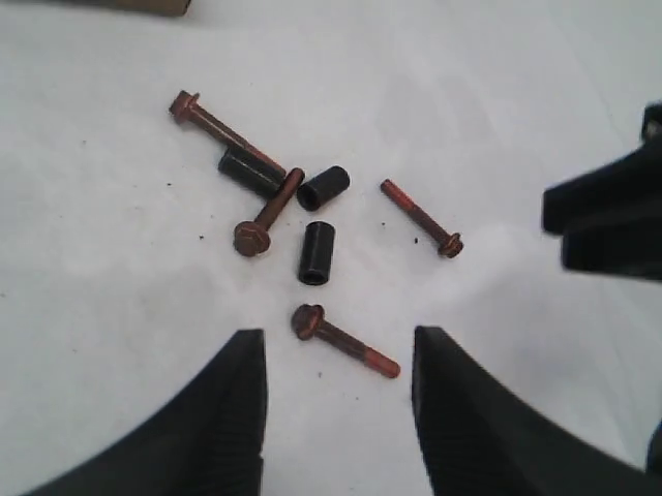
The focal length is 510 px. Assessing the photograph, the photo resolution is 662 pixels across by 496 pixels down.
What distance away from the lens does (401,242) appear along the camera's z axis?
34.8 cm

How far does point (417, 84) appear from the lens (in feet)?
1.469

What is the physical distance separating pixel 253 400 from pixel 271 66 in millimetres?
284

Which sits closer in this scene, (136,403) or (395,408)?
(136,403)

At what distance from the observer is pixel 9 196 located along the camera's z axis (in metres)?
0.214

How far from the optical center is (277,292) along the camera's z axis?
0.889ft

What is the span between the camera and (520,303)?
1.313ft

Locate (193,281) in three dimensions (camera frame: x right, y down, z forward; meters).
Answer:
(-0.066, 0.027, 0.246)

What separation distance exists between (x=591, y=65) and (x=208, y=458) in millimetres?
780

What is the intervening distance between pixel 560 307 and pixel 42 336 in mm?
382

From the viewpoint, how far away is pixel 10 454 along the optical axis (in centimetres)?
17.8

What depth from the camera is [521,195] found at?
0.473 metres

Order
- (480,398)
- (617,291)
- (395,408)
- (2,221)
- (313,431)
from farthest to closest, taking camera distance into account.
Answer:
(617,291), (395,408), (313,431), (2,221), (480,398)

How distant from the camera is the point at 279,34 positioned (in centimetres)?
36.6

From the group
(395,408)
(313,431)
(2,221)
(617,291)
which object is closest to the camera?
(2,221)

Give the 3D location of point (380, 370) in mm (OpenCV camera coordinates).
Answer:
(27, 80, 284)

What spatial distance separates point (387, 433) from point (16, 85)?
0.825 ft

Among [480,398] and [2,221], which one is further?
[2,221]

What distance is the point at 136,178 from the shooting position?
0.826 ft

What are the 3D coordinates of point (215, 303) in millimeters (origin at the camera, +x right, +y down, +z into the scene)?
(-56, 38, 248)

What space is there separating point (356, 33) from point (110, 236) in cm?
28.0

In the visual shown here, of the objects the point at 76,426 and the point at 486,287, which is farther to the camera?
the point at 486,287

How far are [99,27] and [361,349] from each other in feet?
0.738
